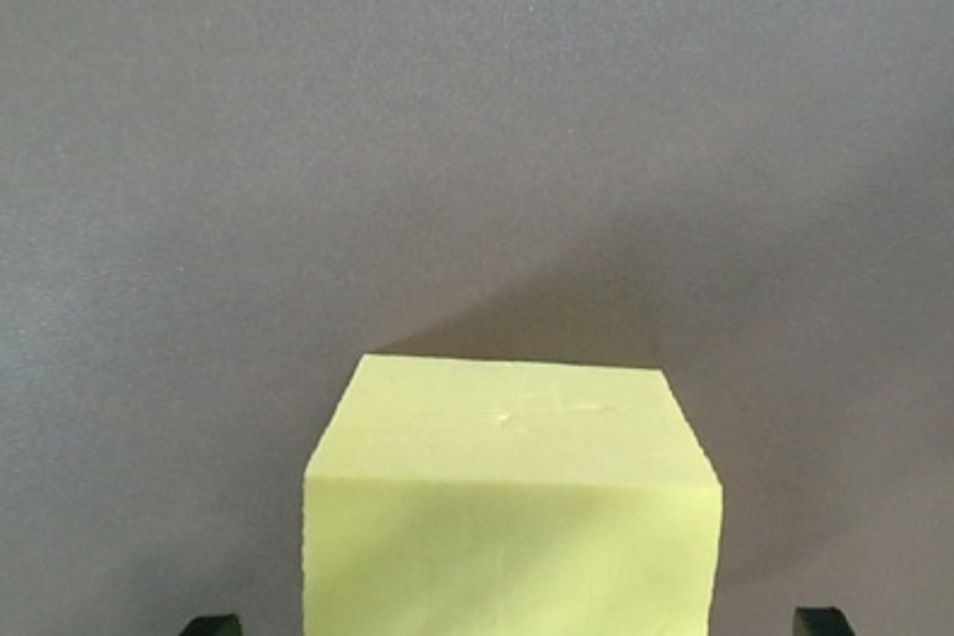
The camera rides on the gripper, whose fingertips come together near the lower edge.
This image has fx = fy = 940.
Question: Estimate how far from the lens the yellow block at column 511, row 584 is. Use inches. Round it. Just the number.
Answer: 6

